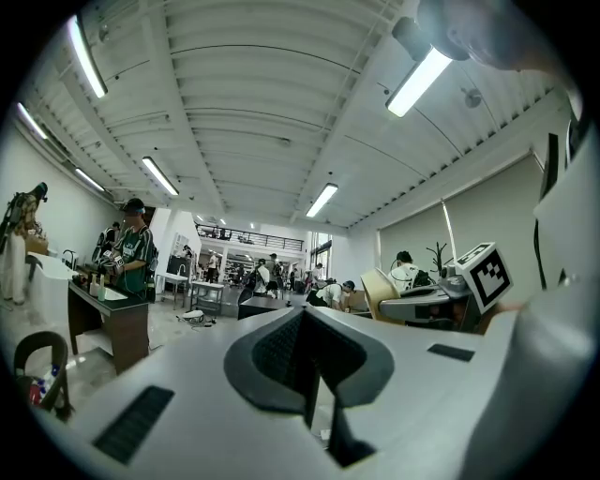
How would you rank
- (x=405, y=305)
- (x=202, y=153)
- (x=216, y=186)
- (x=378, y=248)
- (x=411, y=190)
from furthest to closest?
(x=378, y=248)
(x=216, y=186)
(x=411, y=190)
(x=202, y=153)
(x=405, y=305)

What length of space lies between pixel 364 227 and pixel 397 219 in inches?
40.52

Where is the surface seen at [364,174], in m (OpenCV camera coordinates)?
(1.016, -1.046, 2.072)

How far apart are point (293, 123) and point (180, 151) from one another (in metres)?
1.90

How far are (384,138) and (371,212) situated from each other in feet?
6.63

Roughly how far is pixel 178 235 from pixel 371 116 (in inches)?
229.01

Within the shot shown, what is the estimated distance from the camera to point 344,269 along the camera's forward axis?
13.944 ft

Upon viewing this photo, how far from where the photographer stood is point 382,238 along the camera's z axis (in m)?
3.18

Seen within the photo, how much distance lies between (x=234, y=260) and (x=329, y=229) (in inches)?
138.40

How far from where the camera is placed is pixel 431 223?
201.5 centimetres

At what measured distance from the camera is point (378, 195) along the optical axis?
253.8cm

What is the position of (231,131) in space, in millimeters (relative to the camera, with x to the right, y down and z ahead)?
(-902, -1386, 1454)

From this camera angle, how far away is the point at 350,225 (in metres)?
4.10

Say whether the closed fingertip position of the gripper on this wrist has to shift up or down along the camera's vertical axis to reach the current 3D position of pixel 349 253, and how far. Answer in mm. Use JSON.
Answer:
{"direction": "down", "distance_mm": 377}

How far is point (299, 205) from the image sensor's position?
10.283 feet

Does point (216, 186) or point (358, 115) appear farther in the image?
point (216, 186)

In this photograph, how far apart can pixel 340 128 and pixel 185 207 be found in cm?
408.6

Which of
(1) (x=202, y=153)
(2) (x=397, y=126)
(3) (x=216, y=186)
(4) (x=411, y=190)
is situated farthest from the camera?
(3) (x=216, y=186)

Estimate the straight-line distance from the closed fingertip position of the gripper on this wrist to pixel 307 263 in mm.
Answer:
4636

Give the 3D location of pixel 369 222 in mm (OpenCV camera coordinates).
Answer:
(1741, -426, 3391)

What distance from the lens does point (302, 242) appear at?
5087 millimetres

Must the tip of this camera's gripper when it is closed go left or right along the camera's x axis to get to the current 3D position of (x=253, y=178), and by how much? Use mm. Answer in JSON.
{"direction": "left", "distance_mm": 881}

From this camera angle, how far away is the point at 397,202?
254.3cm

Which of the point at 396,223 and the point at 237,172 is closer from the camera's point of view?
the point at 237,172

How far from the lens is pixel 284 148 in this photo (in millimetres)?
1745

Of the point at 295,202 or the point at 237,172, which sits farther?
the point at 295,202

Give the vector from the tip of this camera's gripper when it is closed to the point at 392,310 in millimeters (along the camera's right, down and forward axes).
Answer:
(120, 47, 57)
